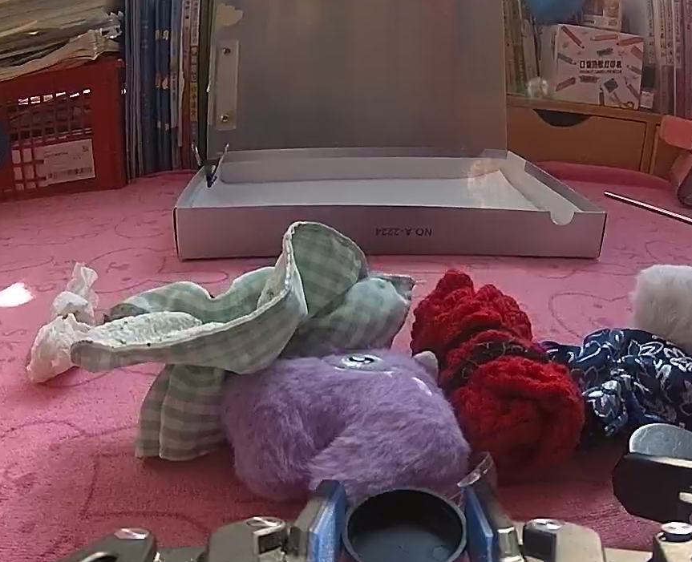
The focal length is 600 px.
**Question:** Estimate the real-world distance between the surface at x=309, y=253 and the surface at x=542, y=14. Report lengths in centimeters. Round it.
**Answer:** 59 centimeters

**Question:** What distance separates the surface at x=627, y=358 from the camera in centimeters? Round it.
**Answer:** 21 centimeters

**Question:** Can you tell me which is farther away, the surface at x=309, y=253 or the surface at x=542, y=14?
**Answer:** The surface at x=542, y=14

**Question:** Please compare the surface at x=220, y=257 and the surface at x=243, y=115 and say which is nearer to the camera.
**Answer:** The surface at x=220, y=257

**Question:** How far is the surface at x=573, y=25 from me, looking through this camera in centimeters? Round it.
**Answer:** 66 centimeters

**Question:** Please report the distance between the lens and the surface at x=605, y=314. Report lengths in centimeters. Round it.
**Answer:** 33 centimeters

